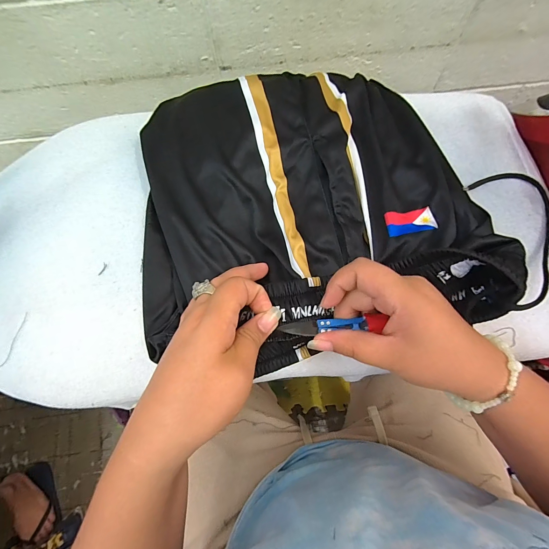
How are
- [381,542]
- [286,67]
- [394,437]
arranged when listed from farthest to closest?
[286,67] → [394,437] → [381,542]

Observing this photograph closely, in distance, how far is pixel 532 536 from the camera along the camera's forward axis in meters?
0.16

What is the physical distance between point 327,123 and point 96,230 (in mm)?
264

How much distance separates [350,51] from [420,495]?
59.5 centimetres

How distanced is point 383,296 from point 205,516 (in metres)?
0.37

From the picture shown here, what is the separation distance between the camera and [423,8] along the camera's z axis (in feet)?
1.43

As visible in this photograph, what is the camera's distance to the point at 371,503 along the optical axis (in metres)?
0.21

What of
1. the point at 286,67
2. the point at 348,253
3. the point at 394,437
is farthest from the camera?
the point at 286,67

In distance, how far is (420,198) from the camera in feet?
0.97

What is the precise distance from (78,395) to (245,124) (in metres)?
0.32

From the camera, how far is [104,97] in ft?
1.65

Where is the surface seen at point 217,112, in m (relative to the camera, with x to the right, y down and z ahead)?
(-0.061, -0.174, 0.313)

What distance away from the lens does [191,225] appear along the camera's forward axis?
0.926 feet

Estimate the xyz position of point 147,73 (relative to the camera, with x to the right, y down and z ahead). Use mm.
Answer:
(-206, -325, 473)

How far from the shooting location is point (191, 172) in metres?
0.30

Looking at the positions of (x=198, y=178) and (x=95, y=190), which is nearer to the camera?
(x=198, y=178)

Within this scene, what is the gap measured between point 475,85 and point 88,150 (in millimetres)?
690

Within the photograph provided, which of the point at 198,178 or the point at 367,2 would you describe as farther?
the point at 367,2

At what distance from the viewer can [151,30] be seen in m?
0.42

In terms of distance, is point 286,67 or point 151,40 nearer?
point 151,40

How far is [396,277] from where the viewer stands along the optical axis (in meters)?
0.20

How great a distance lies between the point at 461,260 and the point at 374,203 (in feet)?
0.31

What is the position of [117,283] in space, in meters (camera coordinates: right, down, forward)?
(-0.155, 0.009, 0.288)
